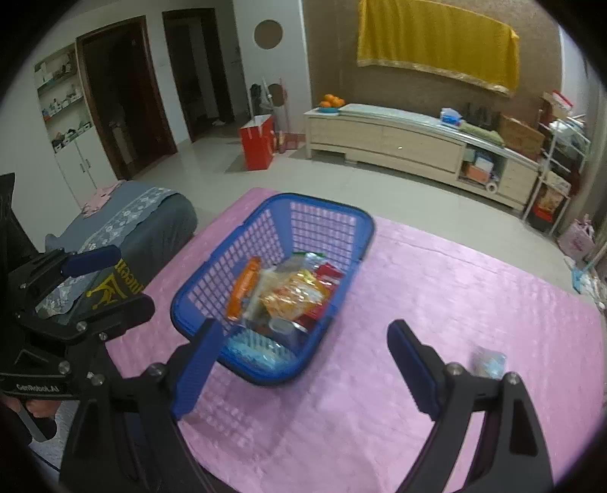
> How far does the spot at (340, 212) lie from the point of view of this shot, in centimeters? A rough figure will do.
Its depth is about 34cm.
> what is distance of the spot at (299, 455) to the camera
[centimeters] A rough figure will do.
21cm.
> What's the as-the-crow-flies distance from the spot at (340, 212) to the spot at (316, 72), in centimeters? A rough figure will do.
roughly 182cm
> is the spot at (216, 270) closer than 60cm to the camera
yep
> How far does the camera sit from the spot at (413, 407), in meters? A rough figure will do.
Around 0.24m.
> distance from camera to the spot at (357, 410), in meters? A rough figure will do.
The camera is 0.25m from the spot at (357, 410).
